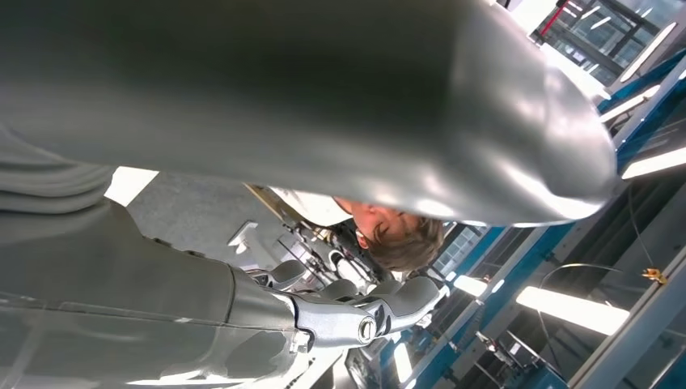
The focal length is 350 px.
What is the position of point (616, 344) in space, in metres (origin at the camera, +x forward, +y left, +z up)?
(1.980, -1.575, -0.832)

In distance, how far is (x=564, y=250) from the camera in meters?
3.814

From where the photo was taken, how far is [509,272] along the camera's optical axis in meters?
3.833

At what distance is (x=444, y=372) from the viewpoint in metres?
3.730

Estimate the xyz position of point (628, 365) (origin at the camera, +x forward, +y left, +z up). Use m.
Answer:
(1.959, -1.622, -0.942)

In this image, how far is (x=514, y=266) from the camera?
151.24 inches

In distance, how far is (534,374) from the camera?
1.881 meters

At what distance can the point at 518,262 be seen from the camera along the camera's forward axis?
12.624 ft

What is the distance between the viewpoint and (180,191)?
2.391 meters

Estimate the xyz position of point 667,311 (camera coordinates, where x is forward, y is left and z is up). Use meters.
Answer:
(1.964, -1.849, -0.640)

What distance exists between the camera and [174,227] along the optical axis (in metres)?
2.557

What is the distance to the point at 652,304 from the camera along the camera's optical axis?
6.496ft
